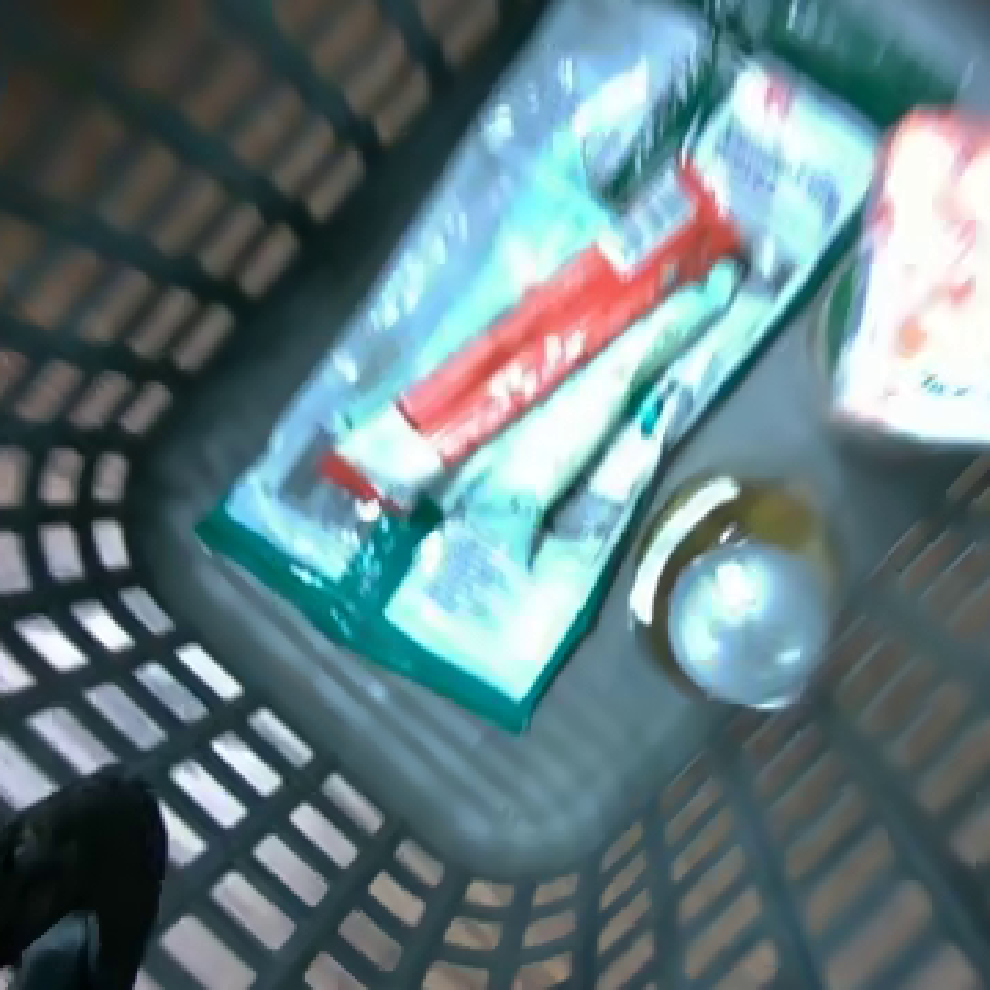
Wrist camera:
Scanning sideways across the image, starting from which edge, right or left, would the pink box seen at (974, 276) turn up later? Left.
With x growing to the right, is centre_x minus the pink box seen at (974, 276)'s x less than zero? Yes.
